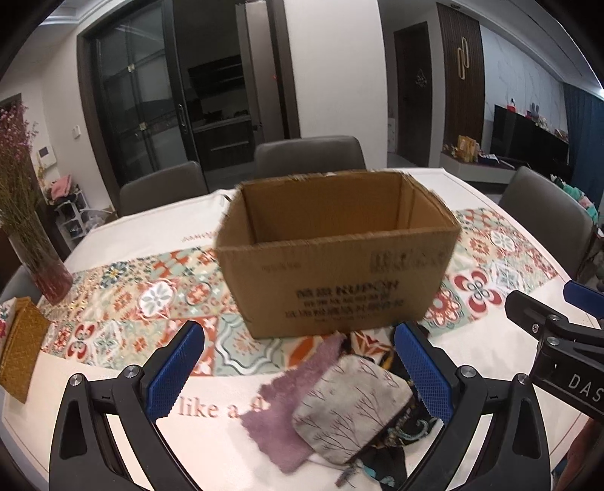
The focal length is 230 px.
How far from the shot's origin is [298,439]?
17.6 centimetres

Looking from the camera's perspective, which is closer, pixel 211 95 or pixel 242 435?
pixel 242 435

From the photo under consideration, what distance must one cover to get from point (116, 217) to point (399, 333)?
2095 millimetres

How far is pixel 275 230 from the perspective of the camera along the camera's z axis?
344 mm

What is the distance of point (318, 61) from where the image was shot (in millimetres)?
1019

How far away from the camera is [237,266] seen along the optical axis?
0.199 meters

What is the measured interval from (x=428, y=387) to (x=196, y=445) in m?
0.254

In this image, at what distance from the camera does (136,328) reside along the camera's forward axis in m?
0.311

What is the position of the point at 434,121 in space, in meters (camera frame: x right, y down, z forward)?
(1.630, -1.642, 2.100)

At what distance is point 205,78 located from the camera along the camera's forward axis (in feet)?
8.123

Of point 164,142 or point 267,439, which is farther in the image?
point 164,142

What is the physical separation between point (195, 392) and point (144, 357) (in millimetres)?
110

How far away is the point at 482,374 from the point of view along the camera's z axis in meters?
0.195

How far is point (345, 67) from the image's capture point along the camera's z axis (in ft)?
3.432

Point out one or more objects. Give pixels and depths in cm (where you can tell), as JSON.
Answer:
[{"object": "dark patterned fabric", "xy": [400, 434], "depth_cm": 14.0}, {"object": "purple fuzzy cloth", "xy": [287, 412], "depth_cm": 20.1}, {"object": "open cardboard box", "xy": [340, 264], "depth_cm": 19.9}, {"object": "woven yellow box", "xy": [19, 351]}]

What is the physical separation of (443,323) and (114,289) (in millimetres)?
621

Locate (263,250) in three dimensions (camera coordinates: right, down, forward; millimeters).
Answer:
(-29, -6, 187)

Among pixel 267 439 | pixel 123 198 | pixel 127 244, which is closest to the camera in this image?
pixel 267 439
